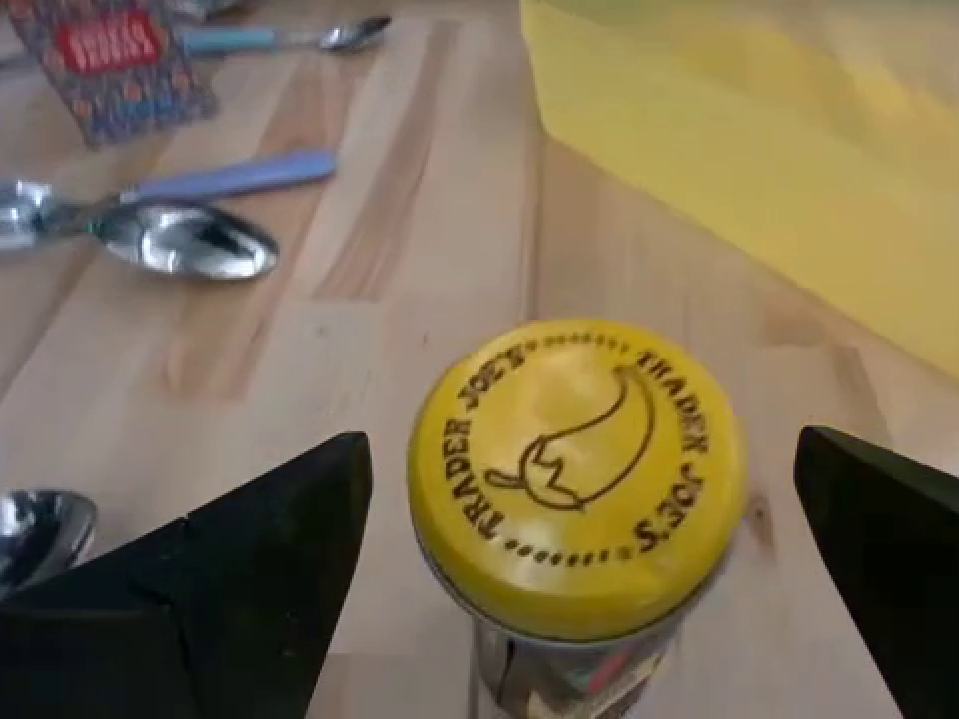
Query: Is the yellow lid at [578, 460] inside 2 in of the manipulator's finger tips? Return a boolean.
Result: true
